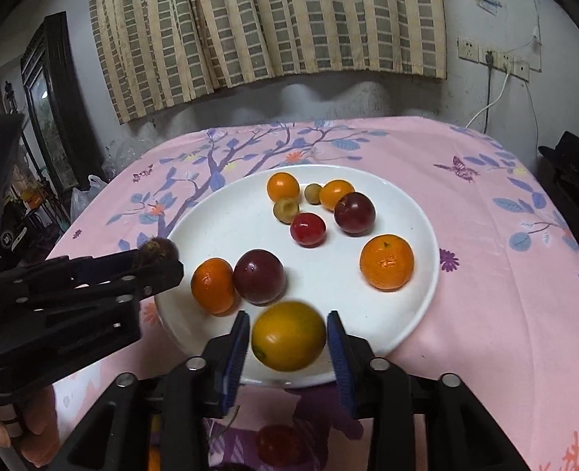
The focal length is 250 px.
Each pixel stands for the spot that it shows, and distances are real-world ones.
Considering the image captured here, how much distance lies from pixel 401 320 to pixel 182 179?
40.8 cm

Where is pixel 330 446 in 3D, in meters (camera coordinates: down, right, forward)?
(0.131, 0.026, 0.111)

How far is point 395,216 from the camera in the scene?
23.2cm

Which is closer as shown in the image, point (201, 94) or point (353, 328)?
point (353, 328)

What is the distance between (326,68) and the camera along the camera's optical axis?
0.676m

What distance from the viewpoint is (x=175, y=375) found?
0.063 m

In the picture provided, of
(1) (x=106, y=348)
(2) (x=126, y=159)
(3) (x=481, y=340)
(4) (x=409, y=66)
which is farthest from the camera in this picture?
(2) (x=126, y=159)

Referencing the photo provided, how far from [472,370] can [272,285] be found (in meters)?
0.167

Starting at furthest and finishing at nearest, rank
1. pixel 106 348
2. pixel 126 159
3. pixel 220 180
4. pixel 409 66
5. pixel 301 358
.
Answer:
pixel 126 159 > pixel 409 66 > pixel 220 180 > pixel 301 358 > pixel 106 348

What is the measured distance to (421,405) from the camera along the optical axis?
0.058m

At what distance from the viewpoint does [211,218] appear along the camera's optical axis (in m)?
0.281

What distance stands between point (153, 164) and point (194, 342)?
19.04 inches

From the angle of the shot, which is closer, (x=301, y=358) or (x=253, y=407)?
(x=301, y=358)

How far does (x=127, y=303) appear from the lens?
80mm

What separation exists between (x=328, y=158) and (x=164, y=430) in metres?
0.368

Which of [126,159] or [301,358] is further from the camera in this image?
[126,159]

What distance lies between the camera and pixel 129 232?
0.325 meters

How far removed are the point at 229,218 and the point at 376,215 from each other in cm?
16.7

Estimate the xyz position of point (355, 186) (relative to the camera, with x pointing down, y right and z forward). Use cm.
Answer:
(-5.8, 7.6, 27.4)

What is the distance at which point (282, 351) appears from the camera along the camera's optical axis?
0.099 metres

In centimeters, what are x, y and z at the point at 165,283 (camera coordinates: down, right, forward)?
(2.8, -7.5, 13.3)

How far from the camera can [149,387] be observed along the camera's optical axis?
62 millimetres

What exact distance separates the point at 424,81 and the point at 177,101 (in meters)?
0.921
